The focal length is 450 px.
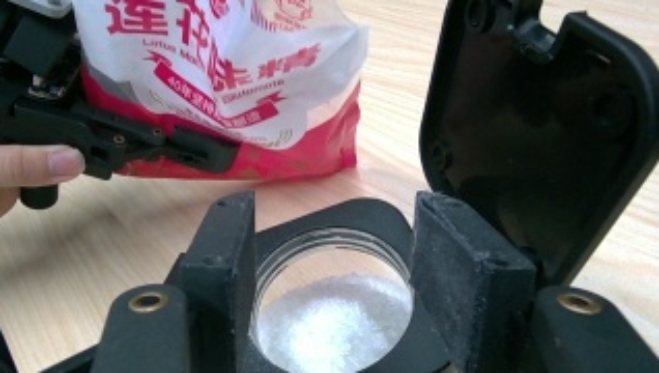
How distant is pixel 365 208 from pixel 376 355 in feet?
0.18

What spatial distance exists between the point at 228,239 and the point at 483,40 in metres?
0.09

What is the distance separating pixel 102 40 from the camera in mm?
191

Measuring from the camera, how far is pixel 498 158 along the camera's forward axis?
13.0 centimetres

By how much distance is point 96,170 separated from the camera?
234 mm

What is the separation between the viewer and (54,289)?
0.28 m

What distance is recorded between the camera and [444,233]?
0.285 feet

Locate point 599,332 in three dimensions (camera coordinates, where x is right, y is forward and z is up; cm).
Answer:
(3.7, 6.3, -2.0)

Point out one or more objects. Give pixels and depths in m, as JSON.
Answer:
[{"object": "bag", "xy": [231, 52], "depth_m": 0.177}, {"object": "container", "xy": [334, 318], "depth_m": 0.159}, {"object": "black flip lid", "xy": [541, 115], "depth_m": 0.109}]

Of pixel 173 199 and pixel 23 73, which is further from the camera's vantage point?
pixel 173 199

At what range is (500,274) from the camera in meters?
0.07

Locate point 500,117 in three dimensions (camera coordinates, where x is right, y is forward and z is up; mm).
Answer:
(46, 125, 19)

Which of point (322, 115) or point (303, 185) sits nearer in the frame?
point (322, 115)

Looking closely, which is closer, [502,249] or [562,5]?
[502,249]

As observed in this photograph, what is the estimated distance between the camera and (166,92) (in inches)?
8.39

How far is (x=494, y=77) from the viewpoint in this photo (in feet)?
0.41

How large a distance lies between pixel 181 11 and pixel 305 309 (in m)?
0.13

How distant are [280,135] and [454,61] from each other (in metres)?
0.11
